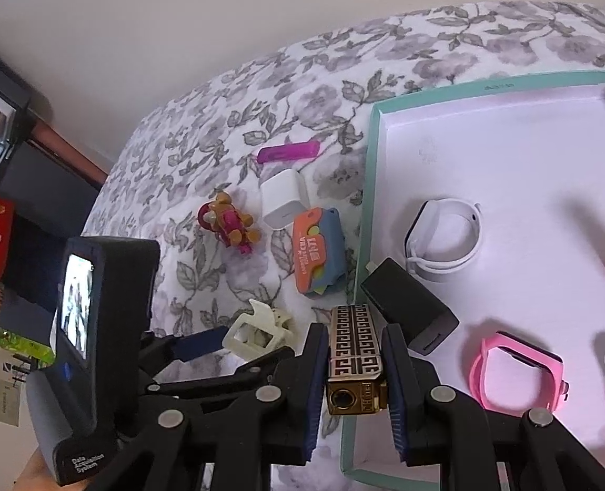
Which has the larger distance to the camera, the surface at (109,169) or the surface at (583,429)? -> surface at (109,169)
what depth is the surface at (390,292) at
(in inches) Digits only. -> 7
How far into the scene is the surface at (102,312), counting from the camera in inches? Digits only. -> 4
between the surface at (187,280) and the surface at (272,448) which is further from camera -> surface at (187,280)
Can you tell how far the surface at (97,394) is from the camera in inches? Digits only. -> 4
